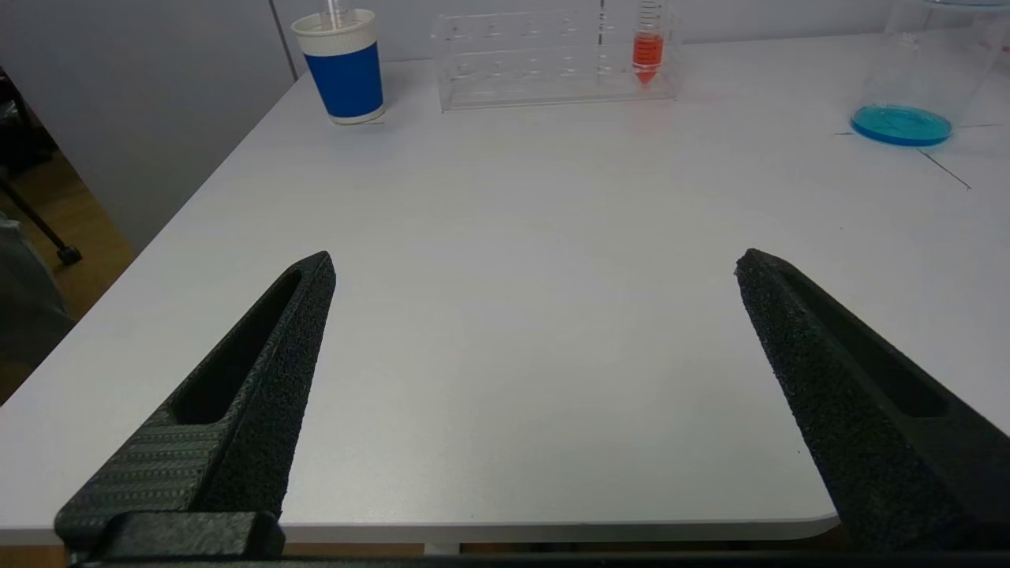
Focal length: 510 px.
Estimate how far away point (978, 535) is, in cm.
6.1
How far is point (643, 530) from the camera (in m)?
0.20
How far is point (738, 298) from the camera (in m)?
0.29
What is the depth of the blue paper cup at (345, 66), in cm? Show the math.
Actual size ≈ 6.4 cm
Edges: (311, 71), (379, 63)
Size in pixels = √((379 − 311)² + (71 − 63)²) = 68 px
Distance from the camera = focal length × actual size ÷ size in pixels = 510 × 6.4 ÷ 68 = 48.0 cm
